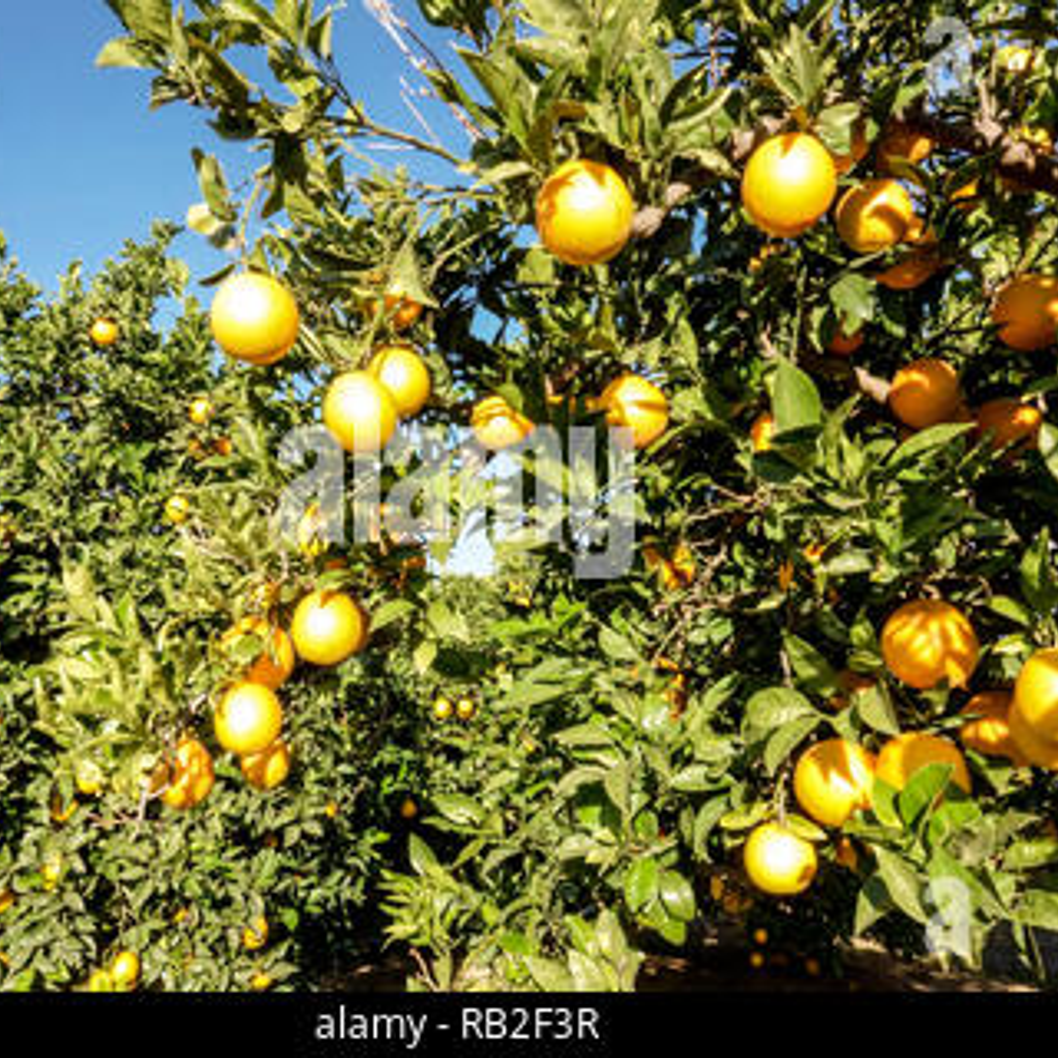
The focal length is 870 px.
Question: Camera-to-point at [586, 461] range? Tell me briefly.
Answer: About 834 mm from the camera.

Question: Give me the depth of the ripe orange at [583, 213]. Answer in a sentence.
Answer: It's about 624 mm away.

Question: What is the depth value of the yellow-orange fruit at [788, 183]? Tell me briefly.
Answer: About 666 mm from the camera.

